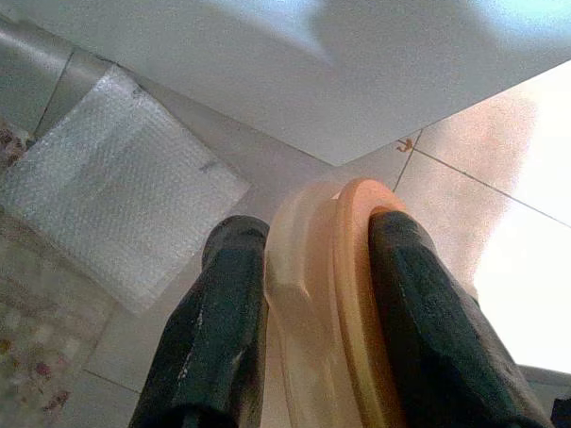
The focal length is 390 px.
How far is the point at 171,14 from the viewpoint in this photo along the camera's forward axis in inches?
11.13

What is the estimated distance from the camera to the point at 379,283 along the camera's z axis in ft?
0.234

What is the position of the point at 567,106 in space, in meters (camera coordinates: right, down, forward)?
(0.536, -0.205, 0.724)

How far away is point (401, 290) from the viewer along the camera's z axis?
65 millimetres

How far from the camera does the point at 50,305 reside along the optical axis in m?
0.650

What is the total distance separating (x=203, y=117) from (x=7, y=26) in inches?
13.98

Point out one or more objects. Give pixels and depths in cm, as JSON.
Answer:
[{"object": "orange lid-like disc", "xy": [356, 296], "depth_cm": 6.8}]

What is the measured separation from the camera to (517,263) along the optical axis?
715mm

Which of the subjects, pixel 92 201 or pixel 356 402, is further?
pixel 92 201

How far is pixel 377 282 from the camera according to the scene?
2.86 inches

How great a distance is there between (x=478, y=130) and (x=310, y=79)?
549 millimetres

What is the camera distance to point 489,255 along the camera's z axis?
71.1 cm

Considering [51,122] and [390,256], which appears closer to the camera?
[390,256]

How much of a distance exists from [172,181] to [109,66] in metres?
0.218

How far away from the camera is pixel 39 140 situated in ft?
2.085

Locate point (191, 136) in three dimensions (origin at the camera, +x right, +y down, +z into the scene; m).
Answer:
(-0.160, -0.131, 0.655)

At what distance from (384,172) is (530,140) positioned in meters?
0.291

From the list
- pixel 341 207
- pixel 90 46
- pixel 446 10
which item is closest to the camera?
pixel 341 207
